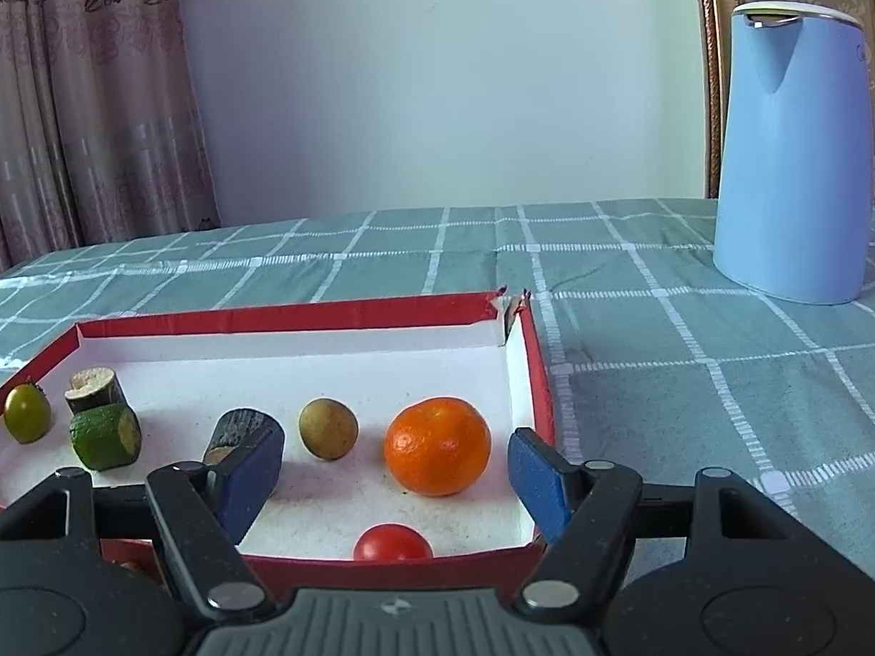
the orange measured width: 4.4 cm
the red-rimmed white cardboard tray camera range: 33.2 cm
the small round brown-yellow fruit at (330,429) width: 2.7 cm
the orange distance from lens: 21.0 cm
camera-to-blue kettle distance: 31.1 cm
